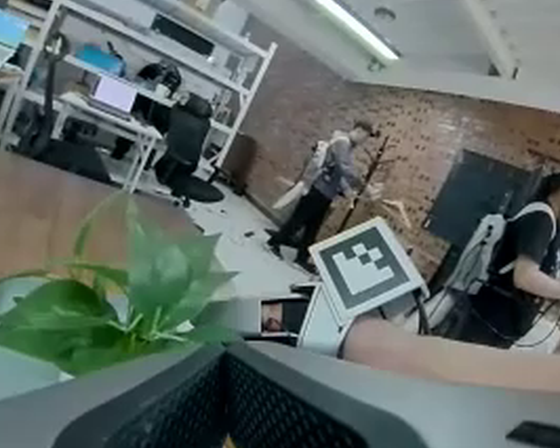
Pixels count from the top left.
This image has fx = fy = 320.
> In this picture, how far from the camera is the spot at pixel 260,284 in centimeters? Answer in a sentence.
The camera is separated from the spot at pixel 260,284 by 268 centimeters.
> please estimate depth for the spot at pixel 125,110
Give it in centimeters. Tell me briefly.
The depth of the spot at pixel 125,110 is 225 centimeters.
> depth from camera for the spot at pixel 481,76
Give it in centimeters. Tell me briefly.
The depth of the spot at pixel 481,76 is 297 centimeters.
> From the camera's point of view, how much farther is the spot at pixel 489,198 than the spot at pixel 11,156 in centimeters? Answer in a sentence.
With the spot at pixel 11,156 set to zero depth, the spot at pixel 489,198 sits at 146 centimeters.
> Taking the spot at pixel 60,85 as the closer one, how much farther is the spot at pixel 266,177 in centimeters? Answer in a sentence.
The distance from the camera to the spot at pixel 266,177 exceeds that to the spot at pixel 60,85 by 311 centimeters.
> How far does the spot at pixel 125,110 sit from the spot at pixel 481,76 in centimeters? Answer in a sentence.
The actual distance between the spot at pixel 481,76 and the spot at pixel 125,110 is close to 357 centimeters.
